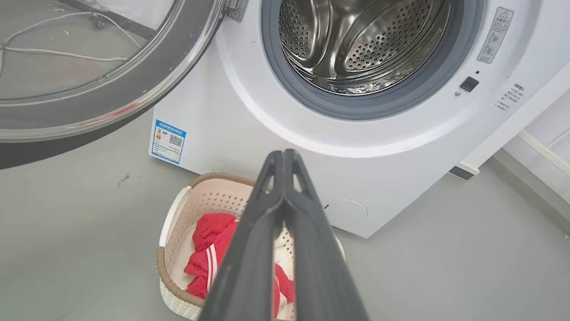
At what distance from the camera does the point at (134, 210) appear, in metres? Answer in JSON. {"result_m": 0.571}
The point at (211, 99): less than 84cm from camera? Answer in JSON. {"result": true}
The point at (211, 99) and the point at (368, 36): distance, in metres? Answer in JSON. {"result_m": 0.522}
